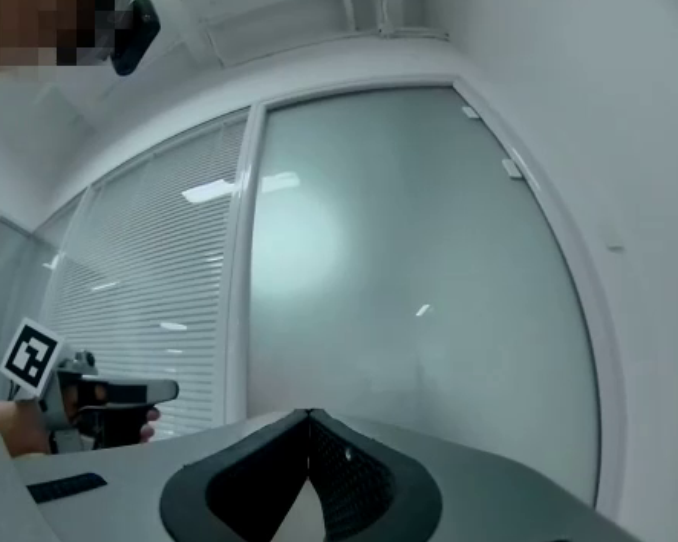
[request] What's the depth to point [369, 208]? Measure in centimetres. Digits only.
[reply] 62.5
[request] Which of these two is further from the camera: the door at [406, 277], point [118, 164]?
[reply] point [118, 164]
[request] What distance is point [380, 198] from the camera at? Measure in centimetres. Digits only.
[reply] 63.7
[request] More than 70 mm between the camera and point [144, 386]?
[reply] yes
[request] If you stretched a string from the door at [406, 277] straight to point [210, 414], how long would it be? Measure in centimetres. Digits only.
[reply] 54.1
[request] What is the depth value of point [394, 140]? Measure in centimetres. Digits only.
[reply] 73.7
